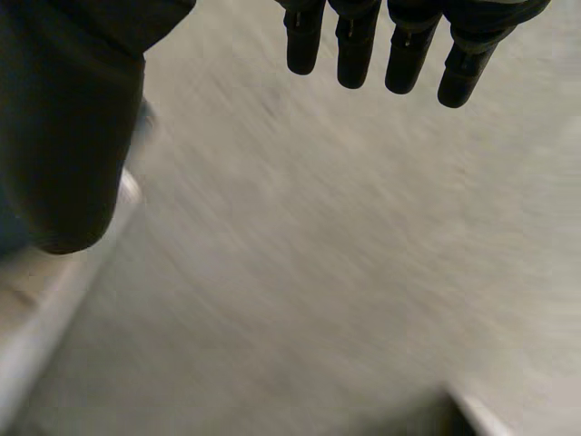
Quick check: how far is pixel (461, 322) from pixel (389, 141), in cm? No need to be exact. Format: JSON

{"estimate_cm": 55}

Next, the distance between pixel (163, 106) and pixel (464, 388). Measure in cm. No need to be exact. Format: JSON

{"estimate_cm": 110}

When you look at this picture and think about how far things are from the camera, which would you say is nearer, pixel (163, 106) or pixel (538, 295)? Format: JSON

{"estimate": "pixel (163, 106)"}

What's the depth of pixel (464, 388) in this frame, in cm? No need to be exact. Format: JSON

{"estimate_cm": 105}

